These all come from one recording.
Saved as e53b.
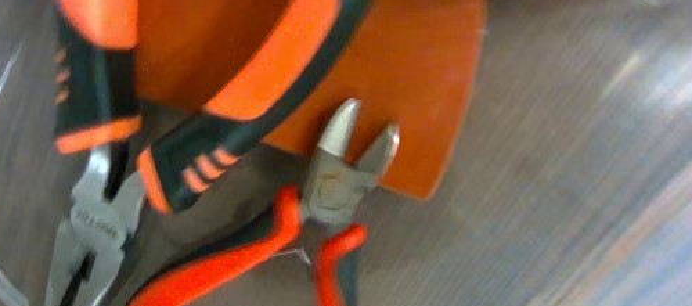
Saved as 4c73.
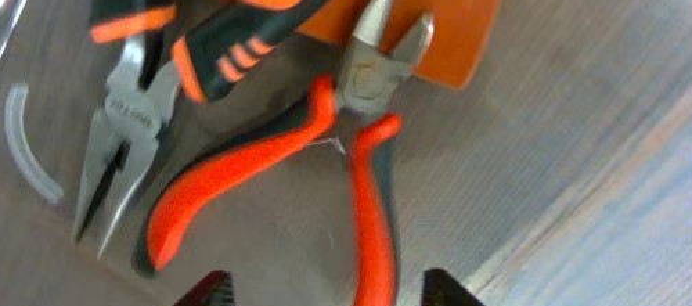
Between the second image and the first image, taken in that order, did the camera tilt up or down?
up

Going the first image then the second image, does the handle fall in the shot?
no

